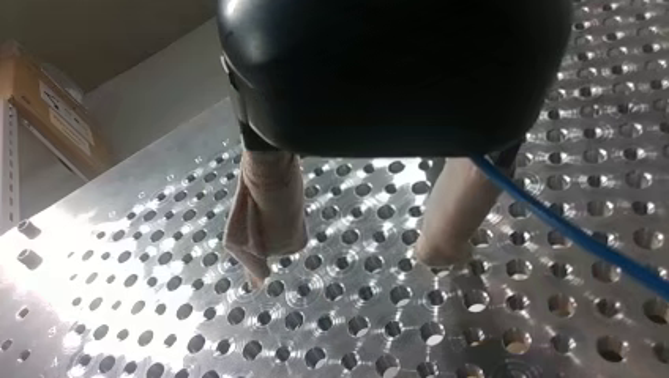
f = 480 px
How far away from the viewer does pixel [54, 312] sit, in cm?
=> 24.6 cm
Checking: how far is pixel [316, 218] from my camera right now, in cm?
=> 22.9 cm
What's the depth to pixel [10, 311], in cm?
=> 25.8 cm
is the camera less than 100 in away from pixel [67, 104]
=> Yes
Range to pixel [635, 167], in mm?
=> 190 mm
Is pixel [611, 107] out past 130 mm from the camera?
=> Yes
